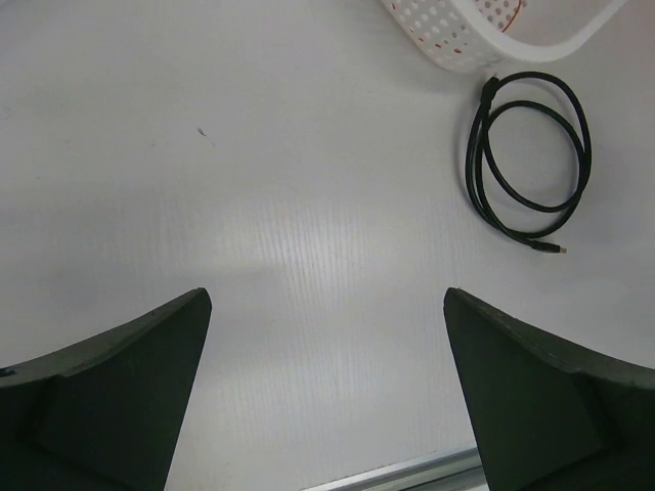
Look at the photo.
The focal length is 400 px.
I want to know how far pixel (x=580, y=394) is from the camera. approximately 6.9 cm
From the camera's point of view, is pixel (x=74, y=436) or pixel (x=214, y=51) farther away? pixel (x=214, y=51)
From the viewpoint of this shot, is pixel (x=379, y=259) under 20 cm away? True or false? false
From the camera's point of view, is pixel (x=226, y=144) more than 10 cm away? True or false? true
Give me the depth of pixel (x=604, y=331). approximately 39.8 cm
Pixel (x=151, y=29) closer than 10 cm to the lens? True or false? false
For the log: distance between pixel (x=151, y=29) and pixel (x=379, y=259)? approximately 22.7 cm
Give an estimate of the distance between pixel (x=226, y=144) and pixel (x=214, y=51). approximately 6.5 cm
